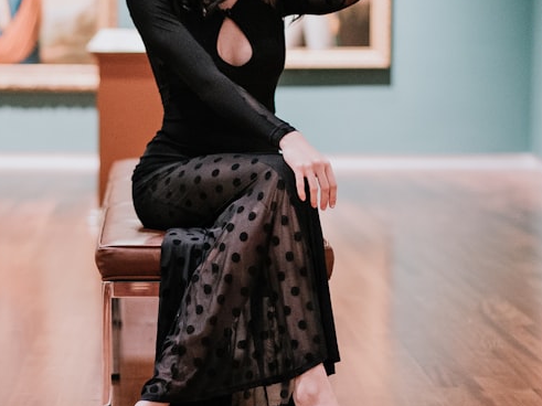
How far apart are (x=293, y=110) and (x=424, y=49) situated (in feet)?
4.56

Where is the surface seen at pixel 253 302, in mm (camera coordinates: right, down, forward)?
(-47, 264, 3889)

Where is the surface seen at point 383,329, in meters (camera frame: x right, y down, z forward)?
(0.46, 0.52, 6.10)

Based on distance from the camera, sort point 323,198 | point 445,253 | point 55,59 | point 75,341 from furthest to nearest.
1. point 55,59
2. point 445,253
3. point 75,341
4. point 323,198

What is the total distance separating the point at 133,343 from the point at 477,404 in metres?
1.61

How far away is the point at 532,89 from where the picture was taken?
46.5 feet

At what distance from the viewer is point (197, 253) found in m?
4.03

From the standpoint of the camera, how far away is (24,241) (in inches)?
338

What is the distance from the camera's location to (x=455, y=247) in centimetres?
855

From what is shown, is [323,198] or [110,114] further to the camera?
[110,114]

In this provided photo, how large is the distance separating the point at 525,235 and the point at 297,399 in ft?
17.8

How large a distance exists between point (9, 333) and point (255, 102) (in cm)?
225

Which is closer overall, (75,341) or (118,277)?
(118,277)

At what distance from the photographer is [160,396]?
12.6 feet

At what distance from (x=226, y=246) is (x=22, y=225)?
18.6 ft

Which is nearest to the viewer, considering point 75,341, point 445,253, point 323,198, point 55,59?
point 323,198

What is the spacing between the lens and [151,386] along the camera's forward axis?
3.87m

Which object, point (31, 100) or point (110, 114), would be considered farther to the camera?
point (31, 100)

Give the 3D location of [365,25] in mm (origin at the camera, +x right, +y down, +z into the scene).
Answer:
(901, -1685, 13965)

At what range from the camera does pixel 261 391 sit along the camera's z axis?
4.04 meters

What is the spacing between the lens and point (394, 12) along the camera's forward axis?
14.0 m

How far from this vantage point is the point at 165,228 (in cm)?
432

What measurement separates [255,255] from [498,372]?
1737mm
